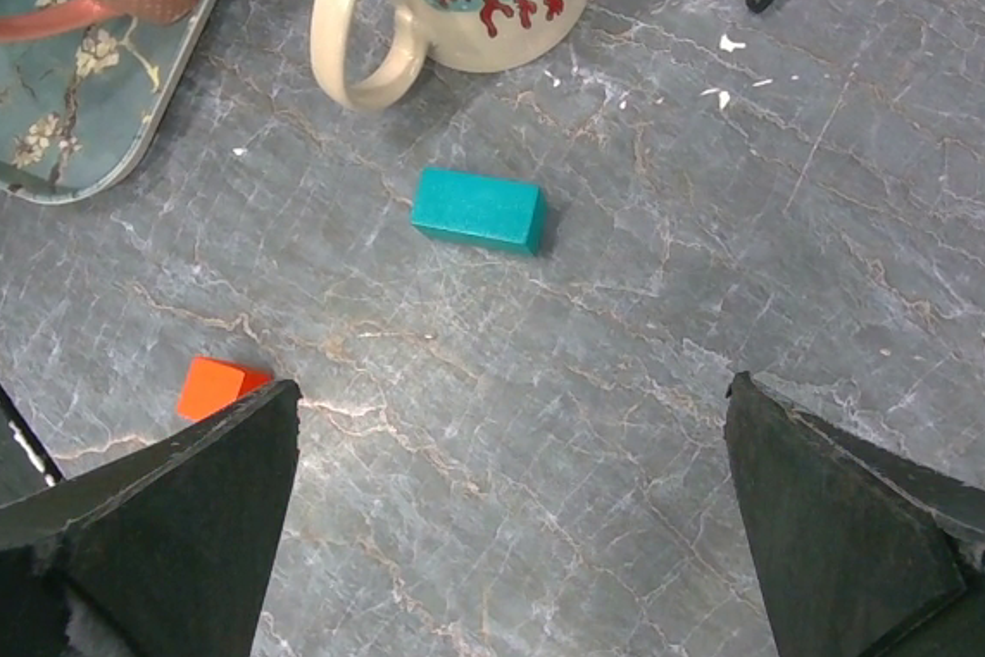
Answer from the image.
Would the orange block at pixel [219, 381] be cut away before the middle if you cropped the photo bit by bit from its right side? no
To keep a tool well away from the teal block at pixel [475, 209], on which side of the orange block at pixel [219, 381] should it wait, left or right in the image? left
